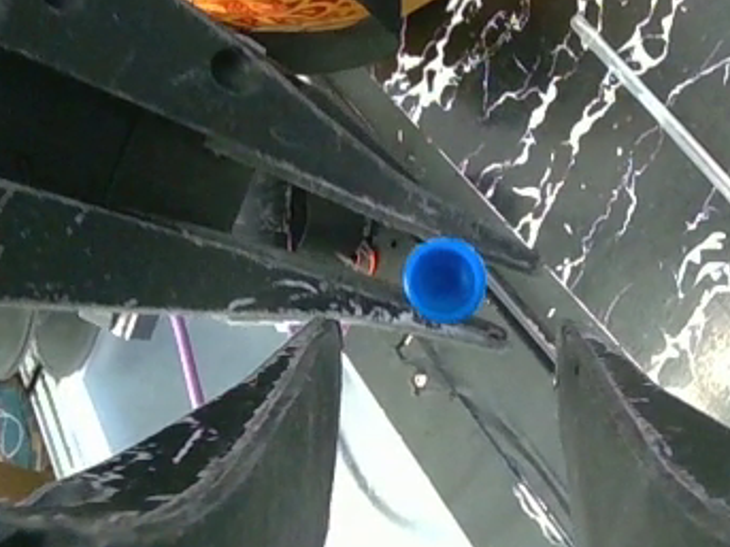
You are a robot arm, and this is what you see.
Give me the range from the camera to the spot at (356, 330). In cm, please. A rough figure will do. About 61 cm from the camera.
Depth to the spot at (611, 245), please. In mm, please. It's roughly 454 mm from the lens.
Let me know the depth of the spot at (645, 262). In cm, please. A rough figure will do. It's about 44 cm away.
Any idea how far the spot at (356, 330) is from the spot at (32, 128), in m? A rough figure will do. ~0.47 m
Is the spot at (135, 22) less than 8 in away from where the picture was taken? Yes
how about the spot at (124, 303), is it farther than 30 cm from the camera No
